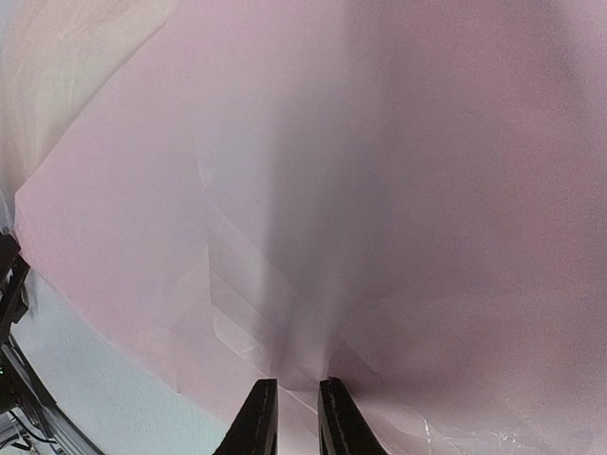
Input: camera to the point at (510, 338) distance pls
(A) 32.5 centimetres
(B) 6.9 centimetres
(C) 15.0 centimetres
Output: B
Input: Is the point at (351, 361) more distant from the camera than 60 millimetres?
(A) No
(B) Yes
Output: B
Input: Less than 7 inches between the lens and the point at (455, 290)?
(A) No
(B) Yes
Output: B
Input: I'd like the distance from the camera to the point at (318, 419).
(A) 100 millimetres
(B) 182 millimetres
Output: A
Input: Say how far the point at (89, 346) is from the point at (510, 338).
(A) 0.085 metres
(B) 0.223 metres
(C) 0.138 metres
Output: B
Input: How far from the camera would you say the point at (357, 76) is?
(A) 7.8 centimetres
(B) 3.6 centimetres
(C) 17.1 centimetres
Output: A
